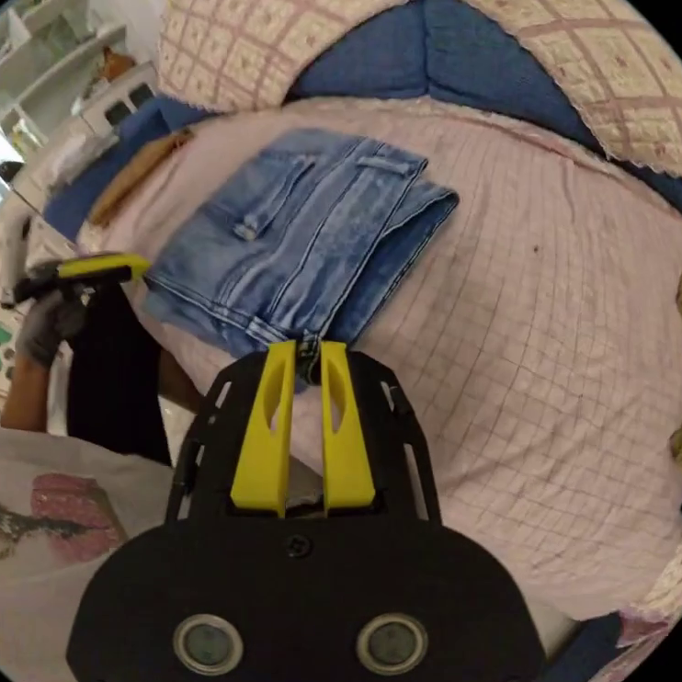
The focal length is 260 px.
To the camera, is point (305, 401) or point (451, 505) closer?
point (451, 505)

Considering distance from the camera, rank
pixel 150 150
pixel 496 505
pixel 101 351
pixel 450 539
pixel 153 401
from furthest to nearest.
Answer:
pixel 150 150, pixel 153 401, pixel 101 351, pixel 496 505, pixel 450 539

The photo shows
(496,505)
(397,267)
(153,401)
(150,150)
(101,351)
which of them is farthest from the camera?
(150,150)

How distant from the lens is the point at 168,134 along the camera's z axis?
69.3 centimetres

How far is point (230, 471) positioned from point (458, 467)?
0.508 ft

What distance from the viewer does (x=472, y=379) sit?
0.17m

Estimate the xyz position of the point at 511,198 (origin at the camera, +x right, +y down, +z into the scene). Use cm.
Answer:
(19.5, -15.9, 23.2)

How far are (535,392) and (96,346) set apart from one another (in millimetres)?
579

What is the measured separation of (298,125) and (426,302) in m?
0.45

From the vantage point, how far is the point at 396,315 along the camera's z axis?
0.20 m

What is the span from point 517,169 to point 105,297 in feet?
2.20

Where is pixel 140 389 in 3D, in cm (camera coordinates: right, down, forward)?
(-36.9, 8.8, 38.1)

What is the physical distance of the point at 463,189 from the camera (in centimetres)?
24.9

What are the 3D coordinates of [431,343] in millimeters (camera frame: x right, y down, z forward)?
(69, 1, 191)

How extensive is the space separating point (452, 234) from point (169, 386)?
0.59m

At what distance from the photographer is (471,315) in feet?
0.63

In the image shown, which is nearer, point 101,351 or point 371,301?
point 371,301

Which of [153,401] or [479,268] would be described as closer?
[479,268]

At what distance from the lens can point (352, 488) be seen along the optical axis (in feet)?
0.20

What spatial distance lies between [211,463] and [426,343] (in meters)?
0.17

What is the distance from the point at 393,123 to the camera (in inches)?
13.04

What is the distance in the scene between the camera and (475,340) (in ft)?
0.60

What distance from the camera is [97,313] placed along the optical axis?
327mm
